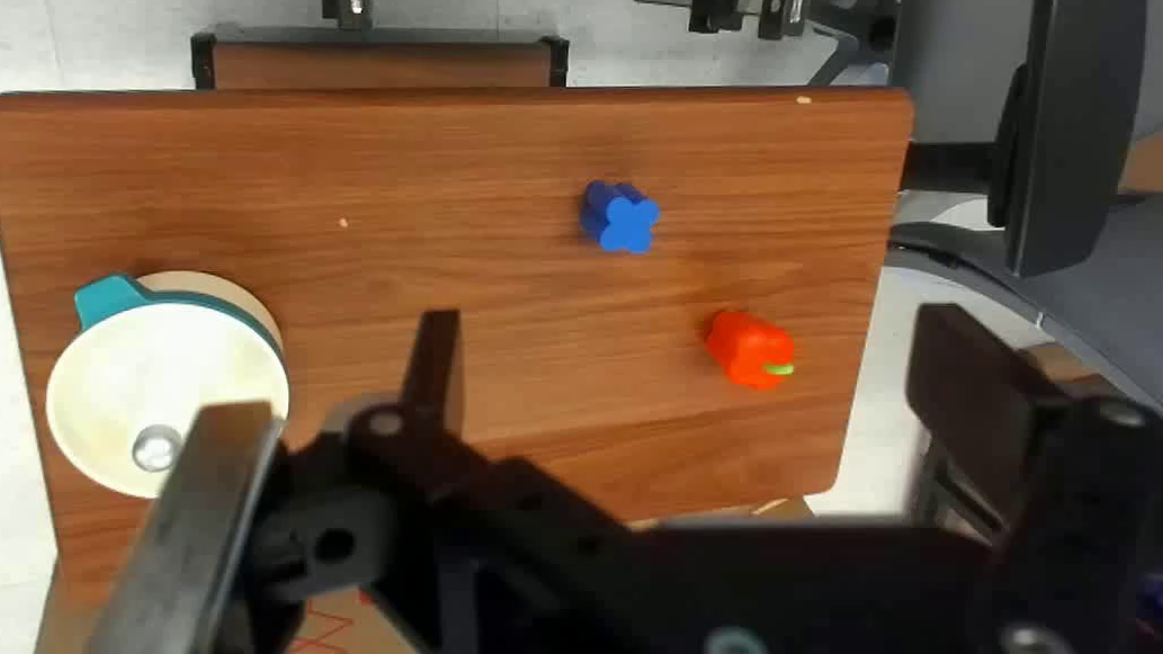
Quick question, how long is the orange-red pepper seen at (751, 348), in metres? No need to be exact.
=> It's 0.07 metres long.
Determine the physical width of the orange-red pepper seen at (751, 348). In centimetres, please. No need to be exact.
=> 5 centimetres wide.
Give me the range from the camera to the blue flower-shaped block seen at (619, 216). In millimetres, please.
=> 516 millimetres or so.
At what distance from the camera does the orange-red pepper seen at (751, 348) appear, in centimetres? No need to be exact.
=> Roughly 57 centimetres.
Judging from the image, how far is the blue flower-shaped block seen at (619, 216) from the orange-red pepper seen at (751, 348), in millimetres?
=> Around 141 millimetres, point to point.
